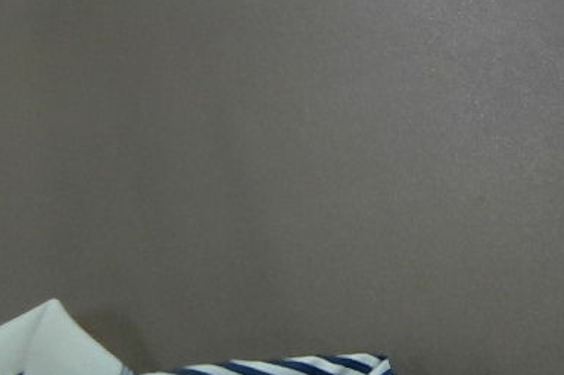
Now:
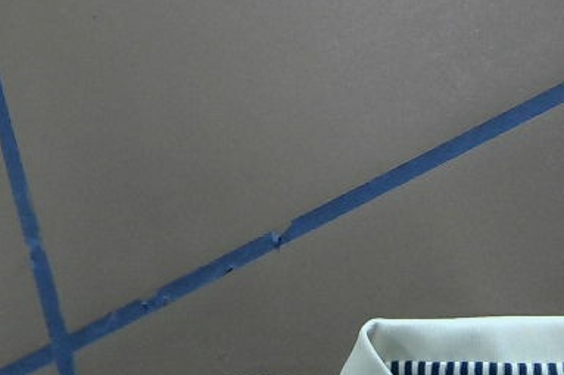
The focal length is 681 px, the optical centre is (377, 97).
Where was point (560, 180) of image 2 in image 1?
out of view
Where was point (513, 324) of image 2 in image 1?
out of view
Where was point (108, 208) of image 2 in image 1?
out of view
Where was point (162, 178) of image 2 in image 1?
out of view
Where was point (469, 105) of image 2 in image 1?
out of view
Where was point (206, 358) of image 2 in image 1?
out of view
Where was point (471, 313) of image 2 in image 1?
out of view
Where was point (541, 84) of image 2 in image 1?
out of view
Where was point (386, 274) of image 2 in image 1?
out of view
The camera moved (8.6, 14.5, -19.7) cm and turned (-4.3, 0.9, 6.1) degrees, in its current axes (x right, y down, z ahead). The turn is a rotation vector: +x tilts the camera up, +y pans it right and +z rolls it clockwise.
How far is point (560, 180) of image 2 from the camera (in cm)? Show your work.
Same point in image 1: out of view, so can't triangulate
Depth by eye ≈ 34.7 cm
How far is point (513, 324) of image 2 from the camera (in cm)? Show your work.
Same point in image 1: out of view, so can't triangulate
Depth by eye ≈ 31.9 cm
